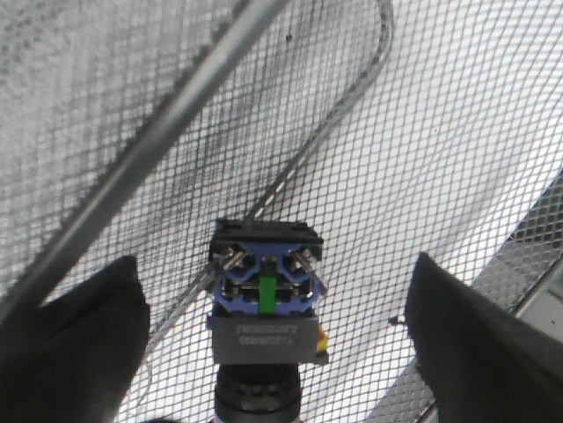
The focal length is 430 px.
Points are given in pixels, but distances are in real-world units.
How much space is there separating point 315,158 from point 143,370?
15.7 cm

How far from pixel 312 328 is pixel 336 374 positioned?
0.463ft

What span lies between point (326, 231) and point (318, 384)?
0.091 metres

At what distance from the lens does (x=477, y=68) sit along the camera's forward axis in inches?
9.63

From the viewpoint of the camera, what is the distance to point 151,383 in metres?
0.253

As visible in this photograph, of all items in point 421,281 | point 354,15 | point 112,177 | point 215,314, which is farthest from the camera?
point 354,15

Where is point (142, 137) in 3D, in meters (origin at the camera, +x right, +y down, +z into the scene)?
(-0.028, -0.011, 0.086)

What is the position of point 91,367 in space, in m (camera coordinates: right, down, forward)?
(-0.036, 0.033, 0.081)

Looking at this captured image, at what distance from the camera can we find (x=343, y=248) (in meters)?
0.249

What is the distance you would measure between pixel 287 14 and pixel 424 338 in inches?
6.71

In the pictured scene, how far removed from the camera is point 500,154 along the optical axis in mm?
249

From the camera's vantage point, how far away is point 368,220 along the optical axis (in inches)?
9.78

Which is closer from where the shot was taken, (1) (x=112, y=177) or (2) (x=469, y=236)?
(1) (x=112, y=177)

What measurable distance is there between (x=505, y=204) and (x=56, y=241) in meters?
0.240

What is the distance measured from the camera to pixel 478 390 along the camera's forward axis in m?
0.082

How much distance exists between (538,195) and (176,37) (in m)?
0.218

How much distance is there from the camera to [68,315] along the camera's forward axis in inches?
3.06

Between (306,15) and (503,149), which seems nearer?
(306,15)

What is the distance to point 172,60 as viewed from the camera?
16.6 cm

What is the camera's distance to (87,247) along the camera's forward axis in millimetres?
88

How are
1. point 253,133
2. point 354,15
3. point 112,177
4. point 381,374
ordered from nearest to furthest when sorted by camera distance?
point 112,177
point 354,15
point 253,133
point 381,374

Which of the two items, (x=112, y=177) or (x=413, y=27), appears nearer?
(x=112, y=177)

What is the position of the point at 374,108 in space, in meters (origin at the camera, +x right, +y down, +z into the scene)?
(0.051, -0.046, 0.242)
